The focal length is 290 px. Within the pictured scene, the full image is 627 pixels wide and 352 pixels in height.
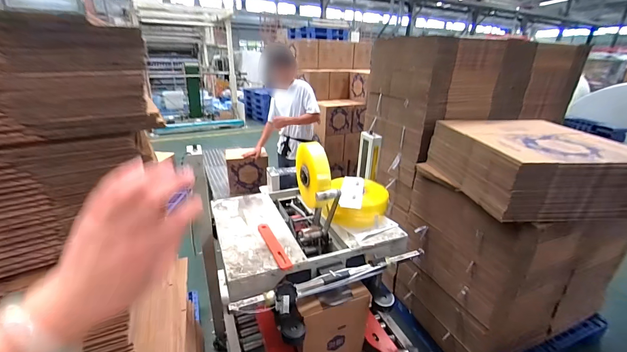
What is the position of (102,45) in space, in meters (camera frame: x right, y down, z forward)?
(-0.242, -0.150, 0.333)

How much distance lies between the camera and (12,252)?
0.365m

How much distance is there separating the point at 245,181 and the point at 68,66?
90.51 inches

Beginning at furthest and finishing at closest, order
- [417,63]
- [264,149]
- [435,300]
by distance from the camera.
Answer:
[264,149]
[435,300]
[417,63]

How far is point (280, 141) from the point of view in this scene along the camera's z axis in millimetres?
2538

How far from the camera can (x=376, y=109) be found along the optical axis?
194.3cm

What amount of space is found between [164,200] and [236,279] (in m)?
0.711

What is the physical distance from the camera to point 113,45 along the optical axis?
34.0 centimetres

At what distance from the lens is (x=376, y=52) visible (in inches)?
72.88

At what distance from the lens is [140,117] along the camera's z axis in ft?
1.196

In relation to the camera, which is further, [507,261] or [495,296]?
[495,296]

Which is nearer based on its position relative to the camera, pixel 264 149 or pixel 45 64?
pixel 45 64

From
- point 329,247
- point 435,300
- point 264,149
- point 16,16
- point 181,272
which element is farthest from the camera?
point 264,149

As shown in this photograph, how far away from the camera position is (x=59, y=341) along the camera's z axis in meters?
0.238

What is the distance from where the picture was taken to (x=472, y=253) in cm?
136.7

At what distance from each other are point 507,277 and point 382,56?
4.462 ft

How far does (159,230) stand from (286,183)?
1.231 metres

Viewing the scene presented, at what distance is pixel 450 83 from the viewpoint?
1.508 metres

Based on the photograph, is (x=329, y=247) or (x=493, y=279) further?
(x=493, y=279)

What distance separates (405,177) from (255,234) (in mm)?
1011

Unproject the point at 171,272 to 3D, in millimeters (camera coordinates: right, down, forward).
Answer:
(-457, 310, 934)

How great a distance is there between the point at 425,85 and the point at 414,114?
6.43 inches

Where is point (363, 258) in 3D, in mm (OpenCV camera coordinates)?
(188, 308, 1086)
